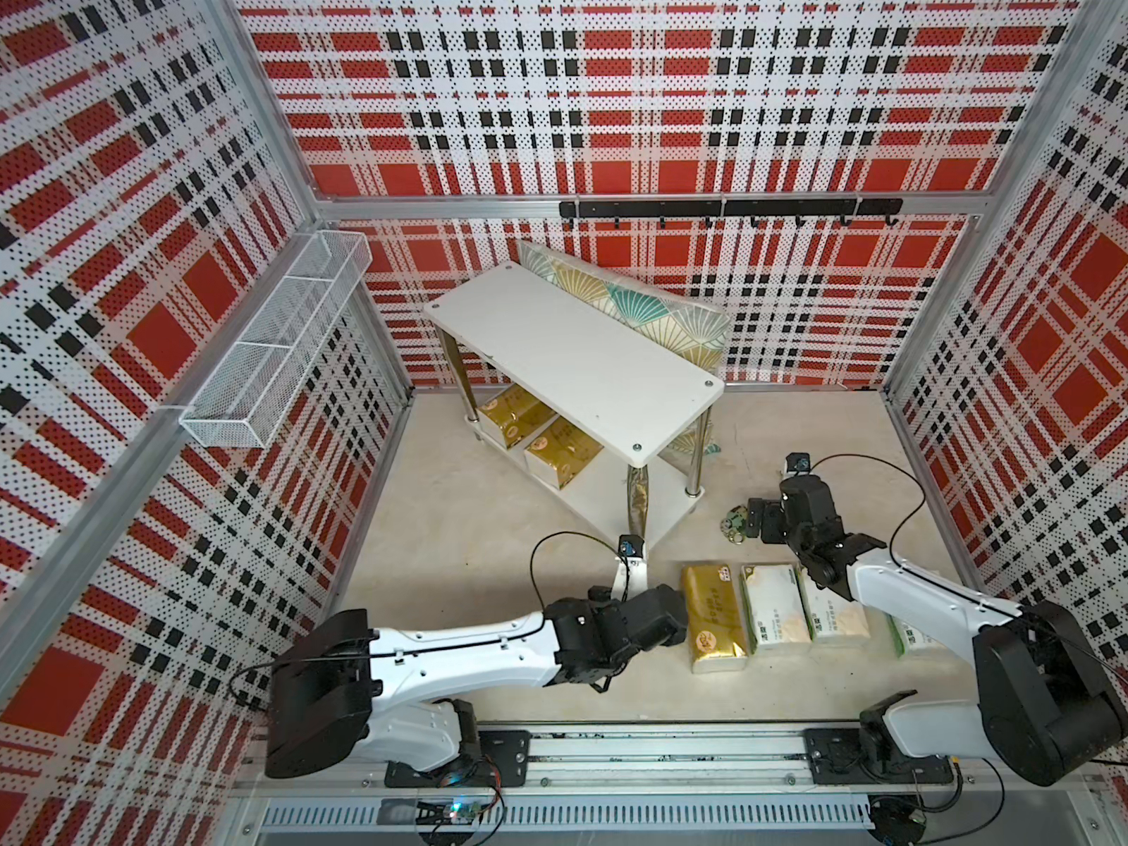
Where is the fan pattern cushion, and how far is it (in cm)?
(700, 337), 81.1 cm
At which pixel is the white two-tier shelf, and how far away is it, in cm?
(602, 419), 71.9 cm
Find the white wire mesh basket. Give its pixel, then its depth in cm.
(240, 402), 69.8 cm
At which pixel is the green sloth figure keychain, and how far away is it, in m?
(734, 526), 0.986 m
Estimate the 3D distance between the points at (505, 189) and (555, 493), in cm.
55.1
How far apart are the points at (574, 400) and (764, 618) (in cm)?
46.2
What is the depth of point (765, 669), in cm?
83.3
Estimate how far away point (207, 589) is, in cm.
69.3
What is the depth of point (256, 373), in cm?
73.3
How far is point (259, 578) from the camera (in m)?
0.79
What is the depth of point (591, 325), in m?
0.88
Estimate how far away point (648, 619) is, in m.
0.57
